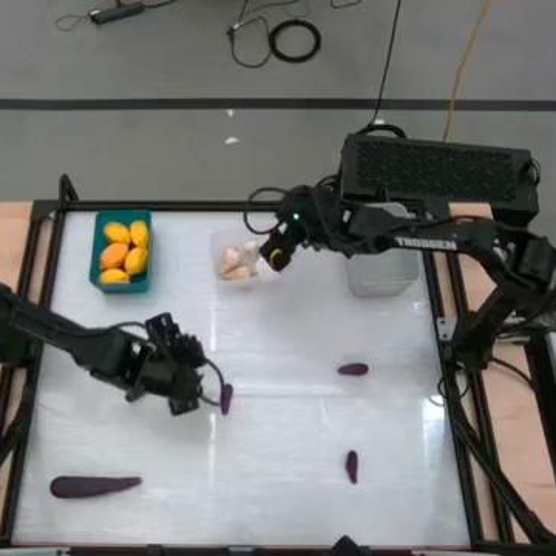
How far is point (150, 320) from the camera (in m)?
0.90
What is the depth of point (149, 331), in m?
0.90
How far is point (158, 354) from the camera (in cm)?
82.9
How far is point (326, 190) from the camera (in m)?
0.96
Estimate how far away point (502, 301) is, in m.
0.77
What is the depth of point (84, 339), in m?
0.71
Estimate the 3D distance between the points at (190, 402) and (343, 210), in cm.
42.0
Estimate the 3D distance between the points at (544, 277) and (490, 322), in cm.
18.2
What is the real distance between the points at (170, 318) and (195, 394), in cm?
14.1
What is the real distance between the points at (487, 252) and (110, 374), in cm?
56.1
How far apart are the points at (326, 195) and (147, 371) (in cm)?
48.0
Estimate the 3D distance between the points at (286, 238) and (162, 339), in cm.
30.4
